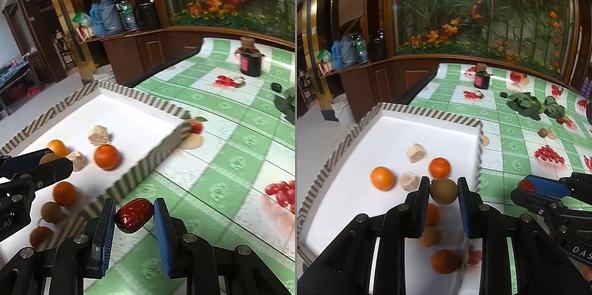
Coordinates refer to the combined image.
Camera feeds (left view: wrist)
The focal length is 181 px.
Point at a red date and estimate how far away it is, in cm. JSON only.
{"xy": [134, 215], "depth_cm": 11.1}
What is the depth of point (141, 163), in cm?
19.3
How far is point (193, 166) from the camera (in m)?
0.210
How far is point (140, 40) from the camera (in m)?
1.190
